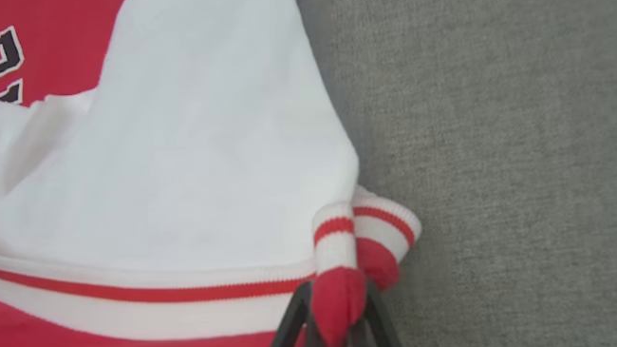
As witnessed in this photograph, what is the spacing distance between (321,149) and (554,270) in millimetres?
67

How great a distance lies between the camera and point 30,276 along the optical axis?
14.4 cm

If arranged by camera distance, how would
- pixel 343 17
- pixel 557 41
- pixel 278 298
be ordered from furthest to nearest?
1. pixel 343 17
2. pixel 557 41
3. pixel 278 298

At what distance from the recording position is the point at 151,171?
5.43 inches

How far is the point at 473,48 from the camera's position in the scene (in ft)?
0.48

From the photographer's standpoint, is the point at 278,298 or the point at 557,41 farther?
the point at 557,41

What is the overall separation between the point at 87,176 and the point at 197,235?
47mm

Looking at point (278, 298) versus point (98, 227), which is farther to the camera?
point (98, 227)

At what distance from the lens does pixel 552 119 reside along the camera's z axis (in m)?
0.13

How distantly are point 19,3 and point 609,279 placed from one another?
24.9 cm

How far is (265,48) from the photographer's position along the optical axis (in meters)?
0.14

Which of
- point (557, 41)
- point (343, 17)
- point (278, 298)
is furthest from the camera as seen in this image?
point (343, 17)

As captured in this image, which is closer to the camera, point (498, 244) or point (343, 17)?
point (498, 244)

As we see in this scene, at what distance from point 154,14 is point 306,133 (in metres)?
0.07

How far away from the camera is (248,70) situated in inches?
5.51

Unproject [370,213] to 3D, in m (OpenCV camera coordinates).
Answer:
(0.015, 0.010, 0.117)

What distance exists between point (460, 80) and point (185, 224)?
9.0 cm

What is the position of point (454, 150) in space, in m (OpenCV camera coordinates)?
(0.042, -0.006, 0.136)

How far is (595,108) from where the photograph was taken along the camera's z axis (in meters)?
0.13

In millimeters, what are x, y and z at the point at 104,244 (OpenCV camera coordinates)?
(-59, 21, 138)

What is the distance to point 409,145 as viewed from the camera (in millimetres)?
141

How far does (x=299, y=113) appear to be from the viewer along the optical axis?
131 mm

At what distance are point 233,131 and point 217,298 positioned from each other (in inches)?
1.78
